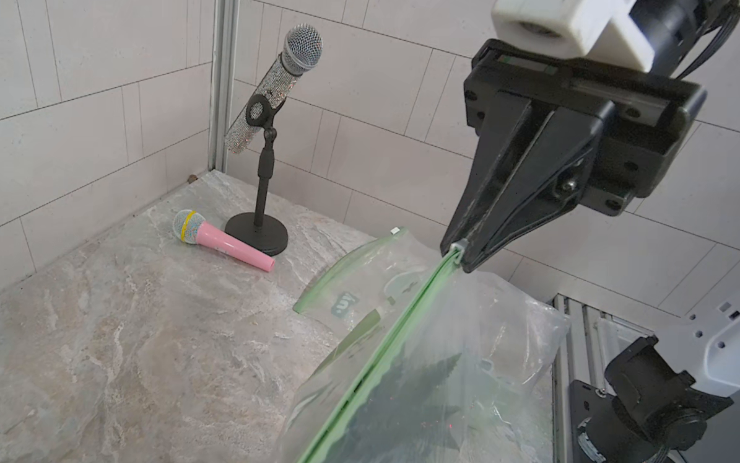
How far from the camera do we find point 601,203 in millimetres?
261

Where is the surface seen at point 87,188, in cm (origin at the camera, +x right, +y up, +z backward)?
(-43.1, 6.5, -56.7)

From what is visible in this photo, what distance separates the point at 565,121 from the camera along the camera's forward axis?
0.23 metres

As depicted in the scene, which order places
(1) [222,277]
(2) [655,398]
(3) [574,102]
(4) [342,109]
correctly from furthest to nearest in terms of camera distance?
(4) [342,109] → (1) [222,277] → (2) [655,398] → (3) [574,102]

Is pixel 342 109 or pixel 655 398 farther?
pixel 342 109

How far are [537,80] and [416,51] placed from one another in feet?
1.78

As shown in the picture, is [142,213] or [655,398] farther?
[142,213]

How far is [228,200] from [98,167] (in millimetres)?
251

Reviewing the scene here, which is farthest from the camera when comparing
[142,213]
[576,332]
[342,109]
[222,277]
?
[342,109]

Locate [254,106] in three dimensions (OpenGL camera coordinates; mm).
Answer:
(-174, 169, -609)

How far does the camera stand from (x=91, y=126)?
546mm

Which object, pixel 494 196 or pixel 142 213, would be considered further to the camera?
pixel 142 213

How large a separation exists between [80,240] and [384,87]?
568mm

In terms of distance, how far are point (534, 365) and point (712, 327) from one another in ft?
0.75

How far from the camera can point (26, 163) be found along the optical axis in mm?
462

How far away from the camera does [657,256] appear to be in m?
0.78

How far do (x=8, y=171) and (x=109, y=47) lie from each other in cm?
21.1

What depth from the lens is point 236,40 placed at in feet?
2.66

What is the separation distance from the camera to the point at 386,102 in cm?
79.2

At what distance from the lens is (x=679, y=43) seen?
24.8cm

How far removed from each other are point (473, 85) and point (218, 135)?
709 mm

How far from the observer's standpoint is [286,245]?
0.70 m

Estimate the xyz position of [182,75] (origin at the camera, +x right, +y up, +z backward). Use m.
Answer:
(-0.330, 0.256, -0.707)
